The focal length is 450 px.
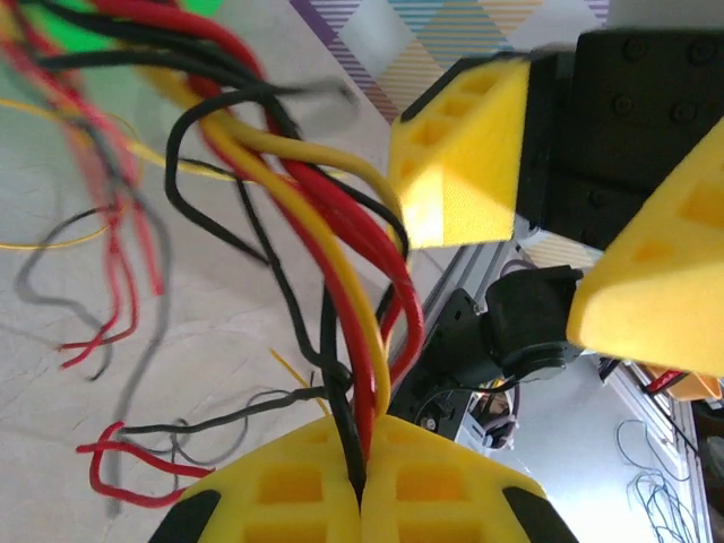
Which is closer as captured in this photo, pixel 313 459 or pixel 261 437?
pixel 313 459

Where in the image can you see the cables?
[339,215]

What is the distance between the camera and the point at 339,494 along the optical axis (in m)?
0.063

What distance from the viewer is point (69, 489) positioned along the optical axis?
0.748ft

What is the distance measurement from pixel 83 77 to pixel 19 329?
0.208 m

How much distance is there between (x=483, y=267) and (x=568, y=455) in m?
0.251

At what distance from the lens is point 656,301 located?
71 mm

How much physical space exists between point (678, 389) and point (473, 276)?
1.741 ft

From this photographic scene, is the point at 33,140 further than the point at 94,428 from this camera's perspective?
Yes

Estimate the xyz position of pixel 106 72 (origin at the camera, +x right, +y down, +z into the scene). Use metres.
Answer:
(-0.201, -0.162, 0.356)

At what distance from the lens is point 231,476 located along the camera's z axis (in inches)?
2.67

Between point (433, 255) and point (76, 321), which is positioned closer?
point (76, 321)

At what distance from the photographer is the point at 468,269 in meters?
0.574

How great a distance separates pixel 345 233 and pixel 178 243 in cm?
29.0

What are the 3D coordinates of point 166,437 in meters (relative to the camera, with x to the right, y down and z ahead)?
(-0.114, 0.100, 0.268)

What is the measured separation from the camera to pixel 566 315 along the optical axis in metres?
0.349

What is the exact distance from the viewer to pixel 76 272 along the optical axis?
10.89 inches

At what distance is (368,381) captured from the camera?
7.1 centimetres
